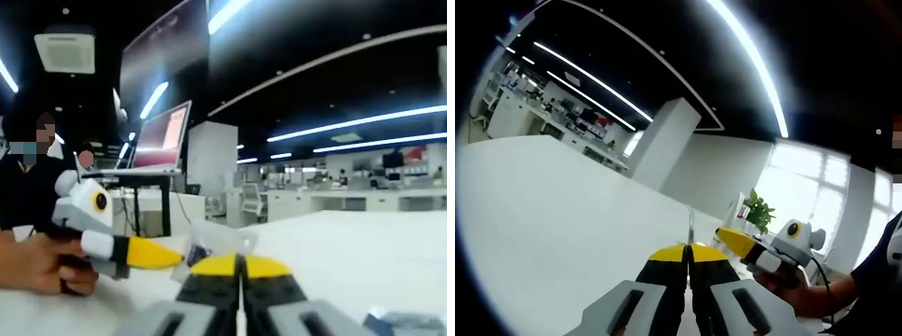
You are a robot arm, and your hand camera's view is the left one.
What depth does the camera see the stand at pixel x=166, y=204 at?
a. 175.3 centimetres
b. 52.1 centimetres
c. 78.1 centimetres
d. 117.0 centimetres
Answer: c.
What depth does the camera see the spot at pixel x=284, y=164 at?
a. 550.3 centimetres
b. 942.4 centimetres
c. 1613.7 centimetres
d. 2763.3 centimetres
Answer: a.
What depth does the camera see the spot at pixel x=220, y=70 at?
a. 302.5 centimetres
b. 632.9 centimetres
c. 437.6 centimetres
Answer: a.
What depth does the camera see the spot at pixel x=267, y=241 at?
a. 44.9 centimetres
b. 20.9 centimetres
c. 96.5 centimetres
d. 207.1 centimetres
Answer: a.
